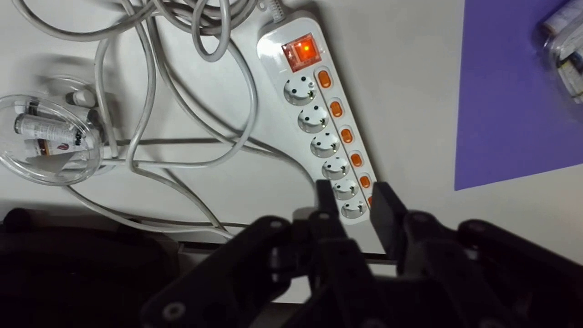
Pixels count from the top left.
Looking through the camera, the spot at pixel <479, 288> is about 3.3 in away.
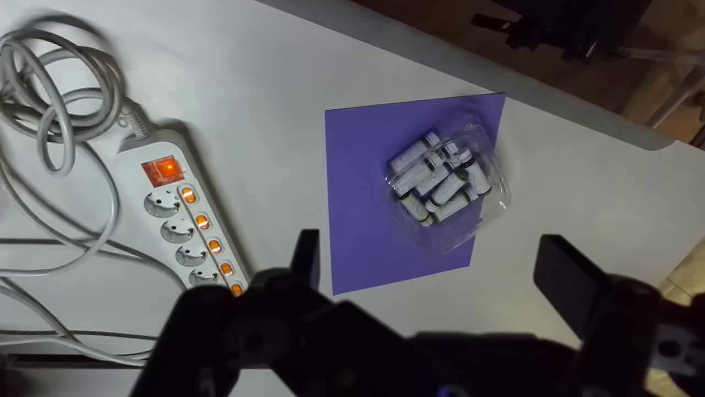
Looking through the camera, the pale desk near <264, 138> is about 19.8 in away.
